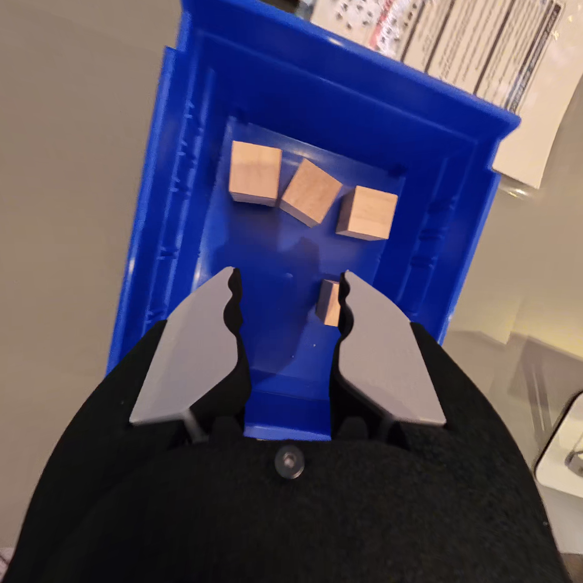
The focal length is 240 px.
Between the blue bin @ (347,72) and the surface at (556,392), the one that lies farther from the camera is the surface at (556,392).
The distance from the camera to the surface at (311,554) comes out to 3.8 cm.
Going straight from the blue bin @ (347,72) to the surface at (278,368) covers 25.6 cm.
